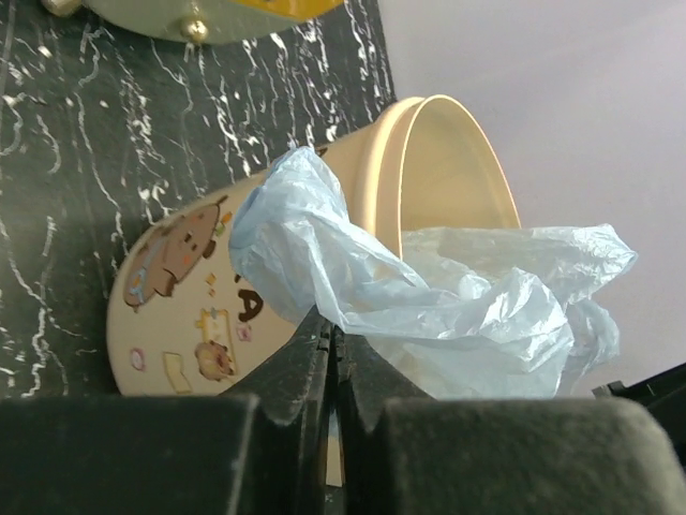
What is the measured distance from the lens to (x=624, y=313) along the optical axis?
28.10 inches

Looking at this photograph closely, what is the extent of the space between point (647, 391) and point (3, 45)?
1.454ft

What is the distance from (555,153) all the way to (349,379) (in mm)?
752

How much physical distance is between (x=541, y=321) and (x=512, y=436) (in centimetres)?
14.6

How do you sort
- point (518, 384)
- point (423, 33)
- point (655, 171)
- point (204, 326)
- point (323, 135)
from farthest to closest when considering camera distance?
point (423, 33) > point (655, 171) > point (323, 135) > point (204, 326) > point (518, 384)

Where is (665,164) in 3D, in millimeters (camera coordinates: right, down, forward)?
(464, -133, 665)

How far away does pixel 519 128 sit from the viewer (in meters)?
0.756

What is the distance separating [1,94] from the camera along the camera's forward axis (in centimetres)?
29.5

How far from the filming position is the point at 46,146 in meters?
0.314

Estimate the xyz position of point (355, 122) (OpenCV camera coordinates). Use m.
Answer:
(0.018, -0.197, 0.683)

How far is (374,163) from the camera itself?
0.198 m

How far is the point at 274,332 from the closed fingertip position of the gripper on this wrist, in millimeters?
77

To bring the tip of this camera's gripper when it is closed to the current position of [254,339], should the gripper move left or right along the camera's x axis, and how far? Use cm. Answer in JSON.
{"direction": "left", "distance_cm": 4.0}

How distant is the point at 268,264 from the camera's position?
0.143 meters

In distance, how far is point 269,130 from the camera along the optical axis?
0.517 meters

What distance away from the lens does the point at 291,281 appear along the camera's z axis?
0.141m

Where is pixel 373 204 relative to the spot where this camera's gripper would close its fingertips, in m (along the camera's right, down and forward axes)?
(0.016, -0.041, 0.040)

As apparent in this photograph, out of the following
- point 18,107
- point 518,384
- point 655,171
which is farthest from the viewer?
point 655,171

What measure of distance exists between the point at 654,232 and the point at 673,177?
0.266 feet

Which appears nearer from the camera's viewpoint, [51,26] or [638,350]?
[51,26]

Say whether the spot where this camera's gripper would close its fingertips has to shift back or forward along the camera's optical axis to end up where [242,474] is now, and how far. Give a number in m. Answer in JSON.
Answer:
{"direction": "back", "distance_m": 0.115}

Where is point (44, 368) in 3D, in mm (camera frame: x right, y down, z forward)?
(-191, 71, 292)

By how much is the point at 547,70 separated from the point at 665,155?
213 mm

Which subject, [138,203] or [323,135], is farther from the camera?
[323,135]

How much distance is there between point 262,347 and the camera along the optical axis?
0.224 metres

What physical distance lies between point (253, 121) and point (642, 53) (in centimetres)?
57.1
